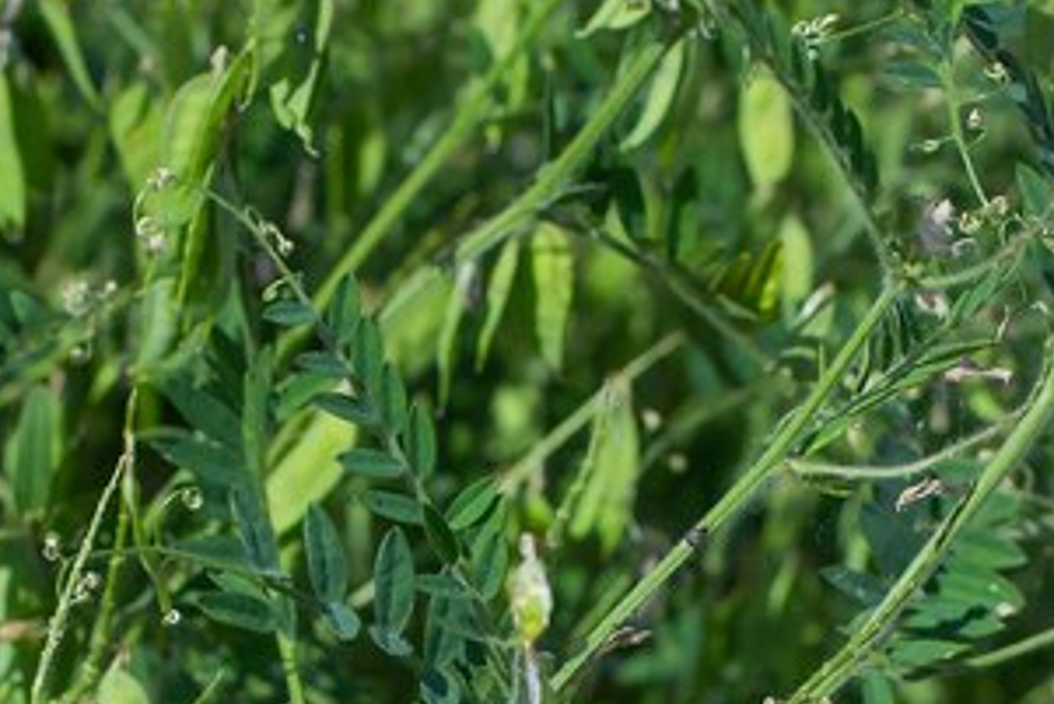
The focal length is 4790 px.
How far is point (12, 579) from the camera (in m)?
0.861
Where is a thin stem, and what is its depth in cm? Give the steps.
Pixel: (730, 495)
Edge pixels: (562, 688), (898, 292)
Span in pixels = sqrt((898 - 562)^2 + (688 - 292)^2) = 519 px
True span ≈ 7.5 cm
Distance = focal length * true span / span in pixels = 4790 * 7.5 / 519 = 69.2 cm
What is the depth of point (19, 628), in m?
0.829
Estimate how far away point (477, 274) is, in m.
0.868
